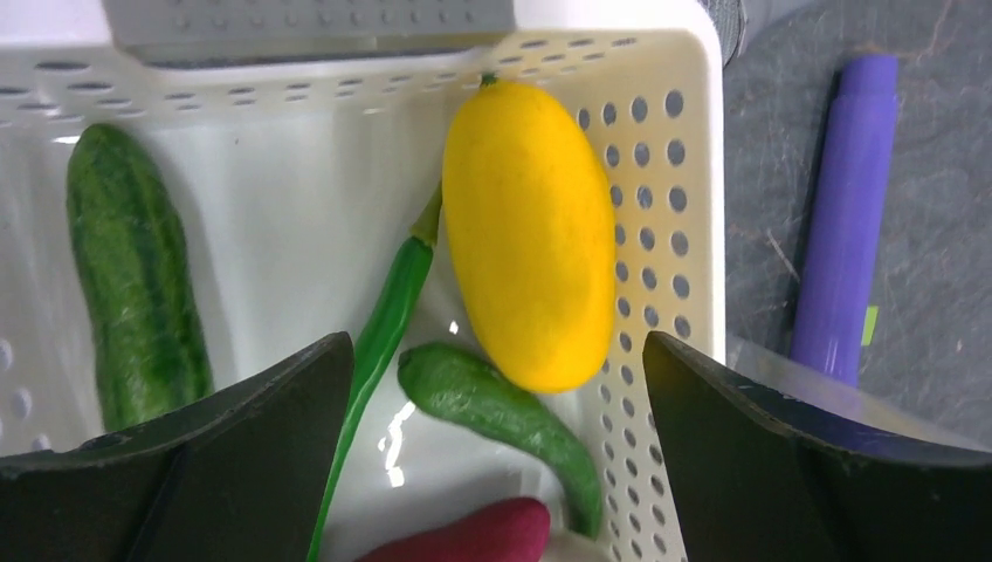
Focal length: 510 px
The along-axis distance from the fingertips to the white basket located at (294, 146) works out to 0.066 metres.
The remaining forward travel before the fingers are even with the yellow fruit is 0.033 metres.
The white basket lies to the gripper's left.
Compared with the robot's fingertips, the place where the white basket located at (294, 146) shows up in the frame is higher.
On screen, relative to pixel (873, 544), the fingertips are higher.
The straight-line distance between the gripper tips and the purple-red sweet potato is 0.102 metres.
